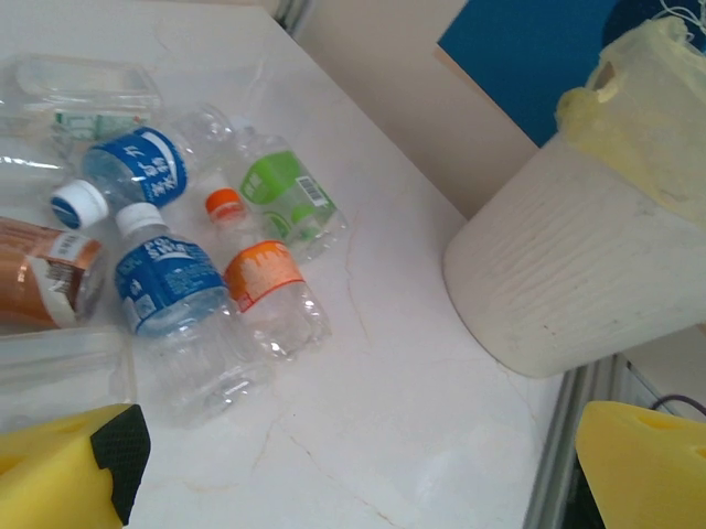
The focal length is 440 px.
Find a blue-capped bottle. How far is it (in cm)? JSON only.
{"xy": [148, 164], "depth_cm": 31.5}
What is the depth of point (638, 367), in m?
0.680
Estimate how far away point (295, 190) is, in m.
0.395
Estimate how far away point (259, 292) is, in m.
0.321
